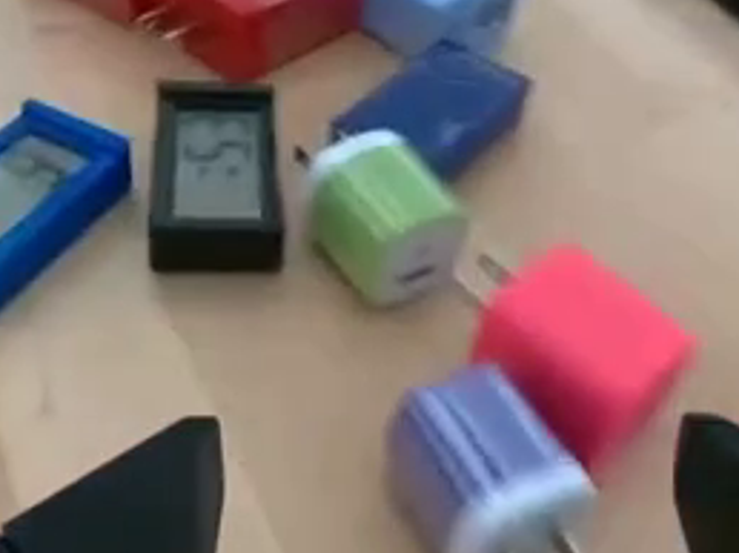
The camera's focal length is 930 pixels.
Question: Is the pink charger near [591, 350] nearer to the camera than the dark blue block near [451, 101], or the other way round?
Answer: pink charger

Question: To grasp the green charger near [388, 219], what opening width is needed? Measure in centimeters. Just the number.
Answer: 4.6

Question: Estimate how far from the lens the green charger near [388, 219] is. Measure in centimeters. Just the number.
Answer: 22.4

